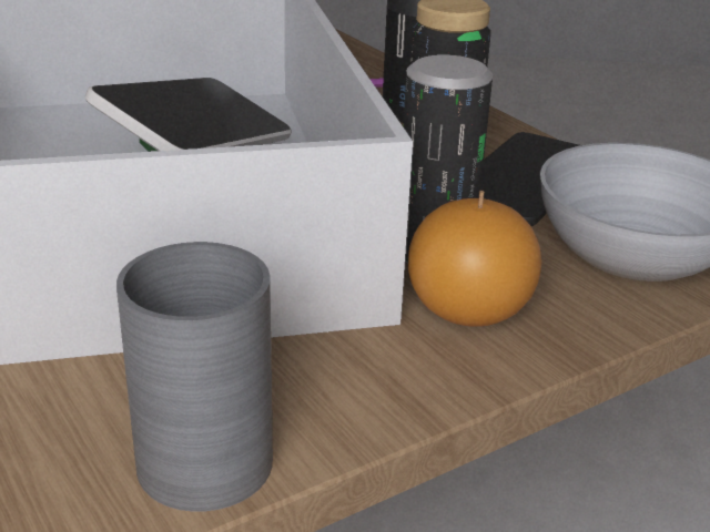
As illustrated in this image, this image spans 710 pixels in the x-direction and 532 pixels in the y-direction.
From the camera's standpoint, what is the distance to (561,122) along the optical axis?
100.17 inches

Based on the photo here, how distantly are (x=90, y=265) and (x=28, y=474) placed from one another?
0.382 ft

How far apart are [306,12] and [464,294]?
0.32 meters

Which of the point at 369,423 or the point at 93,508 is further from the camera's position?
the point at 369,423

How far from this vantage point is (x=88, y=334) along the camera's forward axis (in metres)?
0.54

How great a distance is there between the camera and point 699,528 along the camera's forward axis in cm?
129.6

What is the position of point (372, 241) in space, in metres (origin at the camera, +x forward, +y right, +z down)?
(0.554, 0.010, -0.014)

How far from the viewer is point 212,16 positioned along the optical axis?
2.828 feet

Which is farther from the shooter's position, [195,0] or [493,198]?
[195,0]

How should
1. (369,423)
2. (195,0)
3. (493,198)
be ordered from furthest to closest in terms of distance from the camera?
(195,0), (493,198), (369,423)

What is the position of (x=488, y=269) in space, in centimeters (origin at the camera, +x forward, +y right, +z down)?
(54.4, 7.5, 0.2)

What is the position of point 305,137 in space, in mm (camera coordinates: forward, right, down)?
(822, -42, -109)

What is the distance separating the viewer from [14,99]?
2.822ft

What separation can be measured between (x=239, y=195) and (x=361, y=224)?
72 mm

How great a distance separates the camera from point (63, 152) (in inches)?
30.81

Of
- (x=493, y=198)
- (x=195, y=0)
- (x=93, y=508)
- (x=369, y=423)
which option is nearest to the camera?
(x=93, y=508)

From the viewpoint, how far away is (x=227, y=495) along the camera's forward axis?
1.469ft

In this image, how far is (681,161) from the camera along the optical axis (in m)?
0.69

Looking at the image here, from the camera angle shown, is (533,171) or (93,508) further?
(533,171)

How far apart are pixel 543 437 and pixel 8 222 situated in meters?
1.09

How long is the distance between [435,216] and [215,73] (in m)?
0.40

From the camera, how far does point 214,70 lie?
2.912 ft

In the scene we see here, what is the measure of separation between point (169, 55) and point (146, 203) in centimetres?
39.7
